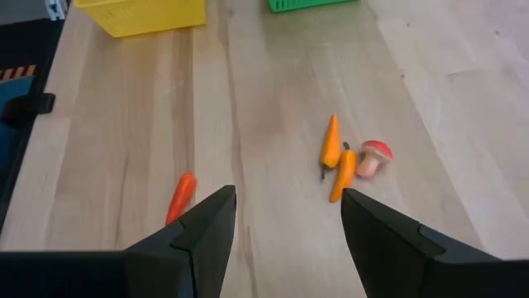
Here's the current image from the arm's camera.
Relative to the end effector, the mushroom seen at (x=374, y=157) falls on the right.
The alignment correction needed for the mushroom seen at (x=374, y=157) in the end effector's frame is 9 cm to the right and 3 cm down.
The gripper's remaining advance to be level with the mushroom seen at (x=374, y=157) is 13 cm.
